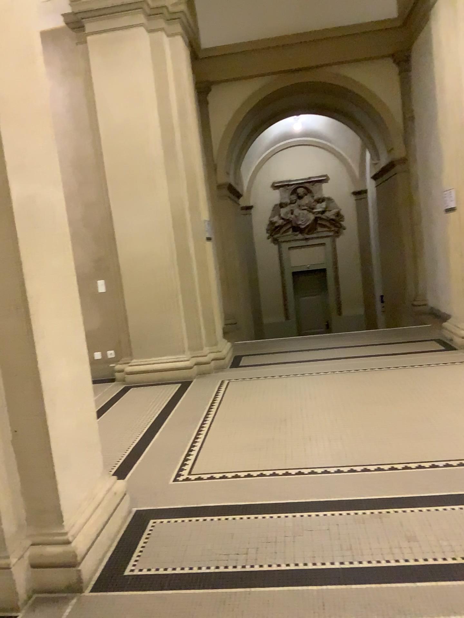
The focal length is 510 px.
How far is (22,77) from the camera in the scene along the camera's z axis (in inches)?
88.2

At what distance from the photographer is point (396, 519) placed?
8.41 ft

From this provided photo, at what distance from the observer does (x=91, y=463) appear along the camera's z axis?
2703mm

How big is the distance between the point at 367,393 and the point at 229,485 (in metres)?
1.94

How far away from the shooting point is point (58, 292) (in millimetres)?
2543

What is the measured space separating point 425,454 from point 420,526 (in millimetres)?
838

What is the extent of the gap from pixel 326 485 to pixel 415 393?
1.78m

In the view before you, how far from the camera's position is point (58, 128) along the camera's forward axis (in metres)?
2.63

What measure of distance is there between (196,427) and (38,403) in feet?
6.94

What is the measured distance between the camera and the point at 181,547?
8.27ft

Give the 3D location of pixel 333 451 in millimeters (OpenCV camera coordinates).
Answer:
(689, 1003, 3449)

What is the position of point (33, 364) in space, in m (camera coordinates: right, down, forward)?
(-0.87, 0.28, 2.27)

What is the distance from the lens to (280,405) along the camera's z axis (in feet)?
15.0

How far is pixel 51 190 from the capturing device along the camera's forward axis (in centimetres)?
244

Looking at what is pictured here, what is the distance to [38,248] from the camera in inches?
93.7

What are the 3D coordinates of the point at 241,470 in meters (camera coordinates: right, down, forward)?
(0.07, 1.09, 3.32)

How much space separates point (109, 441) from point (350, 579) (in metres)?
2.42

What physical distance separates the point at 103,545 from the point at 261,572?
779mm
